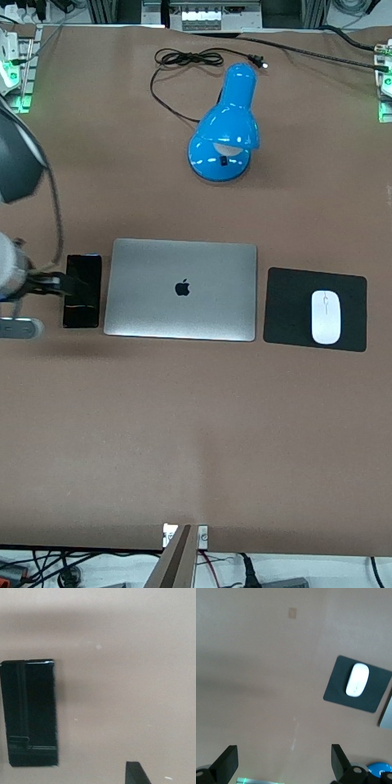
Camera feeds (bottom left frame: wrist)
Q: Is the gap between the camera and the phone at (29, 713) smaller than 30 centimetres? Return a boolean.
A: false
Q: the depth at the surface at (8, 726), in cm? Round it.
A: Relative to the camera, the surface at (8, 726) sits at a depth of 37 centimetres.
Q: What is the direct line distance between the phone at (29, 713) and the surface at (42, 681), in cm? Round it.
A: Between the phone at (29, 713) and the surface at (42, 681), the distance is 5 centimetres.
